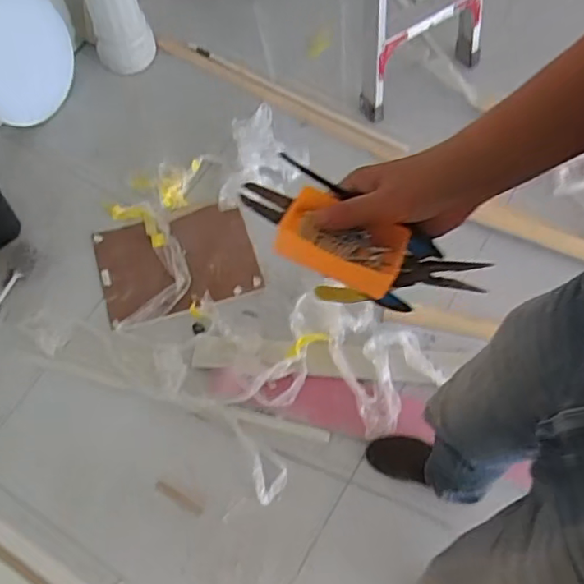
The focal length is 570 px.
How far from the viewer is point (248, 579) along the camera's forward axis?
122.4 centimetres

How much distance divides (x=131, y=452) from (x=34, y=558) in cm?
29.2

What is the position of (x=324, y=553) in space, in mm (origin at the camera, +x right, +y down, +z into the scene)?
(68, 588, 1256)

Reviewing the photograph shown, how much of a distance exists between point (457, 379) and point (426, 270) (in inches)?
15.52

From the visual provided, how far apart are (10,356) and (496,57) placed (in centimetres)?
147.5

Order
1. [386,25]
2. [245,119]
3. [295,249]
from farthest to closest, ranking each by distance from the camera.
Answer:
1. [245,119]
2. [386,25]
3. [295,249]

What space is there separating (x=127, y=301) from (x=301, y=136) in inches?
24.63

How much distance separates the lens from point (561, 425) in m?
0.566

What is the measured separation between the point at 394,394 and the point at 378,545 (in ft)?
1.110

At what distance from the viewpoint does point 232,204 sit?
4.909 feet

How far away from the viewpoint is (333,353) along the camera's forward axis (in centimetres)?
138.4

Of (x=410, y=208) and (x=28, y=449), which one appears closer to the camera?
(x=410, y=208)

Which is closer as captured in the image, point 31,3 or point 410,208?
point 410,208

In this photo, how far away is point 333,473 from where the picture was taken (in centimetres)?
130.5

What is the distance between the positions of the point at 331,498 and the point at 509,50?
123.1cm

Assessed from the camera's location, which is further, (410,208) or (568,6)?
(568,6)

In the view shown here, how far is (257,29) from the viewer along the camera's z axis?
1.697 meters

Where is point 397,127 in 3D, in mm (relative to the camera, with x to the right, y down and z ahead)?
(271, -428, 1567)

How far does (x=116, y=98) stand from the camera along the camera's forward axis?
1587 mm

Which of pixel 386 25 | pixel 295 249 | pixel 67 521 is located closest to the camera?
pixel 295 249

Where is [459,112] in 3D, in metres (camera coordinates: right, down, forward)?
(0.433, -0.466, 1.570)

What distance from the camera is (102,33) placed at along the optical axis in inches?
58.33

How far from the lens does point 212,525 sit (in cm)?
126.4
